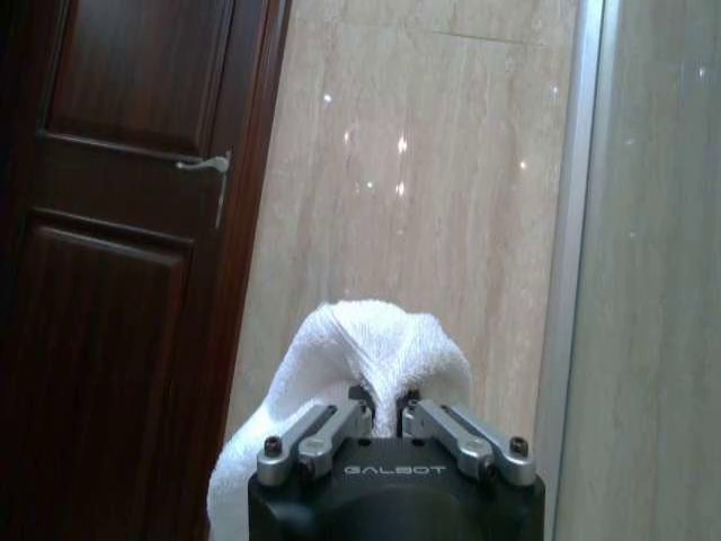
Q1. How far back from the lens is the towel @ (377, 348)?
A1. Roughly 8.2 in.

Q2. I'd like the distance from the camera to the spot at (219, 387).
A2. Roughly 23.7 in.

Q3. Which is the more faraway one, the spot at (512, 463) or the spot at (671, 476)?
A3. The spot at (671, 476).

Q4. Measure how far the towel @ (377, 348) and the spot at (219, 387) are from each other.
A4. Roughly 18.9 in.

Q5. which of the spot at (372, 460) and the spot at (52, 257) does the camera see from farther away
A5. The spot at (52, 257).

